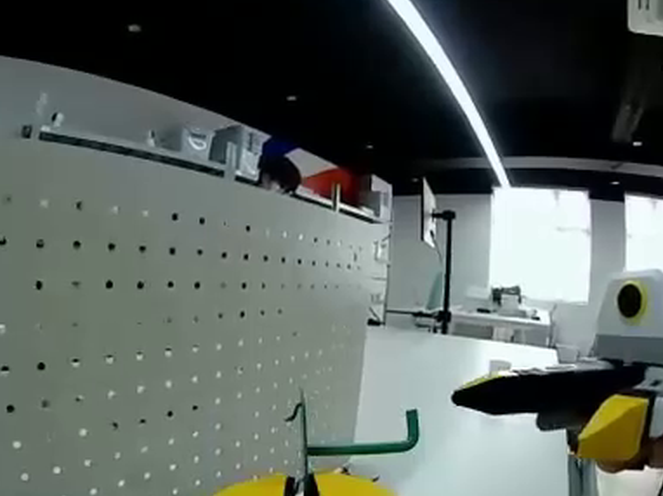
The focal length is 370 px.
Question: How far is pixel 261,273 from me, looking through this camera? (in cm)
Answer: ~33.8 centimetres

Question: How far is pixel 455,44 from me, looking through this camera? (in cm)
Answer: ~253.1 centimetres

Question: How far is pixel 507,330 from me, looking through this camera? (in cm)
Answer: ~336.5 centimetres

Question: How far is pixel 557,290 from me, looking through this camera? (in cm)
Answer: ~463.7 centimetres

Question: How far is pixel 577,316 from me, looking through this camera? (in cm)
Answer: ~447.7 centimetres

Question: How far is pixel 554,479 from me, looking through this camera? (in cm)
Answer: ~42.9 centimetres

